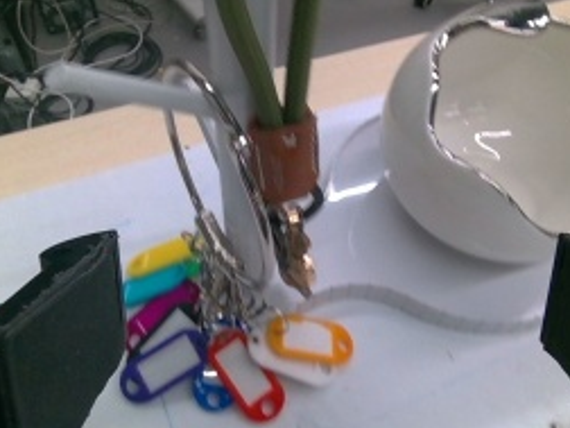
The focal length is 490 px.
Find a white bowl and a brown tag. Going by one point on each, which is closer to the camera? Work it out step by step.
White bowl: at (523, 123), depth ≈ 29.0 cm
Brown tag: at (286, 146), depth ≈ 15.4 cm
Depths: 15.4 < 29.0
Closer: brown tag
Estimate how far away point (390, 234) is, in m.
0.284
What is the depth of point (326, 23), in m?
1.561
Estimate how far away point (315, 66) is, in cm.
42.4
